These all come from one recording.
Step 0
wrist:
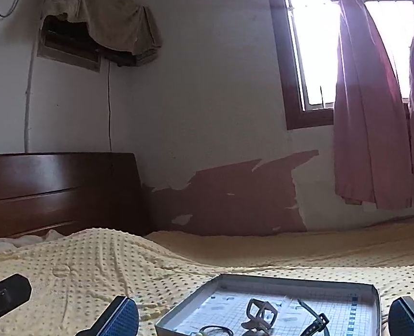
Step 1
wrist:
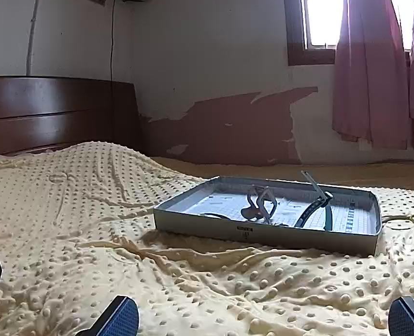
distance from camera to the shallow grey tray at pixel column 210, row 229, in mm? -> About 426 millimeters
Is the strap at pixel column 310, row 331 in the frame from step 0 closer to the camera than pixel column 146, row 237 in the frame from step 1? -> Yes
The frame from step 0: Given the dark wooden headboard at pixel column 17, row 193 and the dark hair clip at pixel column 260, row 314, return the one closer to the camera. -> The dark hair clip
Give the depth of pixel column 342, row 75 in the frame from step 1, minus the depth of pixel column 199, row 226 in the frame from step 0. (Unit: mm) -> -363 millimeters
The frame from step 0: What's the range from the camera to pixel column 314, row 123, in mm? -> About 1306 millimeters
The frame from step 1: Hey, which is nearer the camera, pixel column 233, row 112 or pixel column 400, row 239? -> Pixel column 400, row 239
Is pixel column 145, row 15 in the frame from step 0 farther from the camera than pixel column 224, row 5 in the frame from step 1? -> Yes
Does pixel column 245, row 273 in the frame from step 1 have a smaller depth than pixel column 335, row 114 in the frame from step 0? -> Yes
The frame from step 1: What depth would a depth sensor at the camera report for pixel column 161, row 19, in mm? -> About 1565 millimeters
